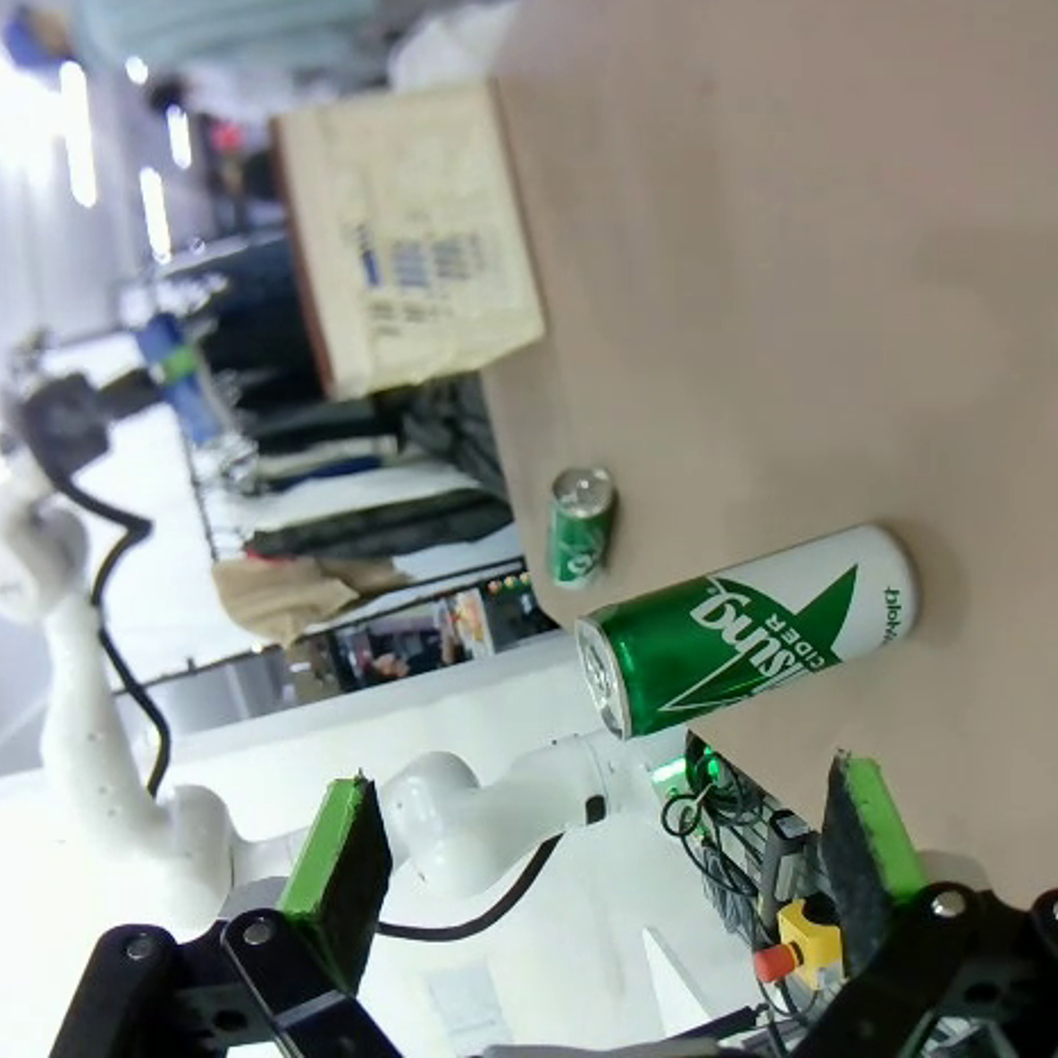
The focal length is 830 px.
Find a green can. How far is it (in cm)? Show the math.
Position in the image: (745, 632)
Endpoints: (731, 570), (769, 687)
Apparent size = sqrt((769 - 731)^2 + (687 - 570)^2) = 123 px
Actual size: about 4.6 cm
Distance from the camera = focal length * actual size / apparent size = 830 * 4.6 / 123 = 31.0 cm
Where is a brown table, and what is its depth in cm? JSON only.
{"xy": [936, 219], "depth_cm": 25.2}
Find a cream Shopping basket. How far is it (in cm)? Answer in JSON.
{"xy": [416, 250], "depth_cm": 68.9}
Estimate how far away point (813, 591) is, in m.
0.30
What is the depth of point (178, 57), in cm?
139.8
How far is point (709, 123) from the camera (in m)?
0.37
